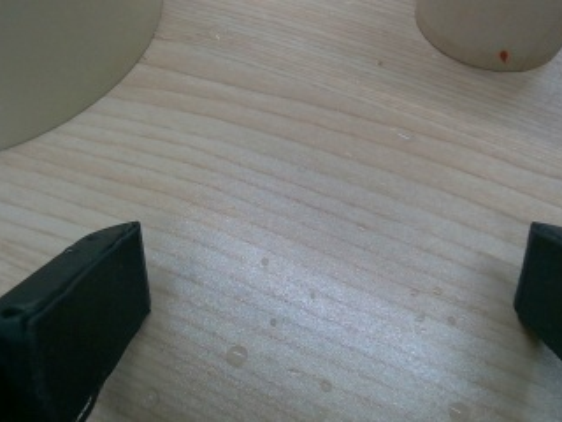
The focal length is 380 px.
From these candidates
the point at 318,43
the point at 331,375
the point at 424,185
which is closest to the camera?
the point at 331,375

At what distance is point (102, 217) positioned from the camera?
111 millimetres

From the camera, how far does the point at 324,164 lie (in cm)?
11.5

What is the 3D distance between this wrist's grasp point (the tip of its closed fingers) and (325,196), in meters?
0.013

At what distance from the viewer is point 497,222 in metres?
0.105

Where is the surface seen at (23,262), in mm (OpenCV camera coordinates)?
(-70, 14, 105)

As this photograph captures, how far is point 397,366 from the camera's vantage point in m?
0.090

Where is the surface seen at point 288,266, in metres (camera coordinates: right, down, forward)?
(0.002, 0.015, 0.102)

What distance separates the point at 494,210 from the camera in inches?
4.19

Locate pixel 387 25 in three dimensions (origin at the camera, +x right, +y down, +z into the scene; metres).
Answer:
(0.040, -0.070, 0.142)

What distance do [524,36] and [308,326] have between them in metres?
0.111

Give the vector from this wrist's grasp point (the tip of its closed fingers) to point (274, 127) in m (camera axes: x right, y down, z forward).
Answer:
(-0.016, -0.035, 0.010)

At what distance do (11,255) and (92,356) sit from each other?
5.9cm

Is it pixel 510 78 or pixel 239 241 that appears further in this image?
pixel 510 78

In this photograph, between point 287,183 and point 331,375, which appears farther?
point 287,183

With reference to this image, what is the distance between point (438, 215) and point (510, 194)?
0.077 ft

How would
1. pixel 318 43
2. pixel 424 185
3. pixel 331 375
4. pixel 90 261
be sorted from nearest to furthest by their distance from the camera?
pixel 90 261 < pixel 331 375 < pixel 424 185 < pixel 318 43

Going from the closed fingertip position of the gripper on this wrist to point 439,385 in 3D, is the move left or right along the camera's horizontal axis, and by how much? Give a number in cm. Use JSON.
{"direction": "right", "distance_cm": 2.4}

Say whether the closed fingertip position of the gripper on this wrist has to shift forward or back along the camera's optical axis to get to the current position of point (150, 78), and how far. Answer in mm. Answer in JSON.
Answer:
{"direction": "forward", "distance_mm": 22}

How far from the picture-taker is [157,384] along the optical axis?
0.091m

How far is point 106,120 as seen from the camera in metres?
0.126

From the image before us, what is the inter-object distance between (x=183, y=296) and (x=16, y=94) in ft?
0.248

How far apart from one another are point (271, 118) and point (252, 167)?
0.020 m

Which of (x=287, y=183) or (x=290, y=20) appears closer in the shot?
(x=287, y=183)

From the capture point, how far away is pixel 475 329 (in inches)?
3.64

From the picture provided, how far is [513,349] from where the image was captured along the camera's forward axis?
0.296 feet

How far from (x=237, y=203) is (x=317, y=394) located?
5.5 cm
